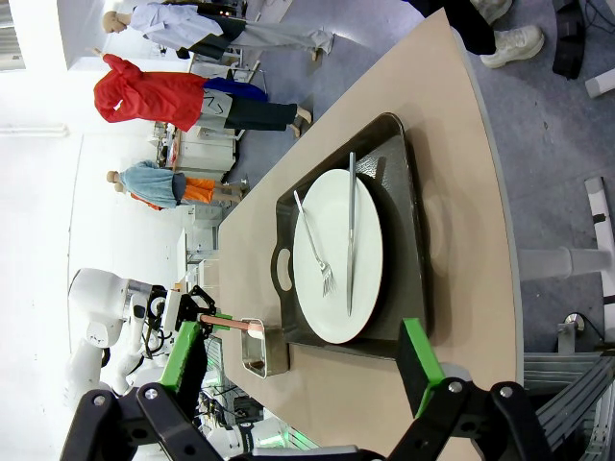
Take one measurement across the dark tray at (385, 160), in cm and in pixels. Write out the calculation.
Actual span: about 29.0 cm
Opposite edges: (338, 149), (355, 354)
Span in the image = sqrt((355 - 338)^2 + (354 - 149)^2) = 206 px
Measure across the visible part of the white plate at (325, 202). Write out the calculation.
Actual span: about 25.5 cm
Opposite edges: (337, 170), (337, 343)
Span in the image = 343 - 170 = 173 px
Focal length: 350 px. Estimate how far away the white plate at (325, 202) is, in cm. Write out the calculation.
Depth = focal length * actual span / span in the image = 350 * 25.5 / 173 = 51.6 cm
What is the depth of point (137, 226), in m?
4.591
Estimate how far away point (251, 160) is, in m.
3.634
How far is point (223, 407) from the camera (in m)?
2.030
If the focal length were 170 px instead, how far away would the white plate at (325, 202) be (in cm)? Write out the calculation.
Depth = focal length * actual span / span in the image = 170 * 25.5 / 173 = 25.1 cm
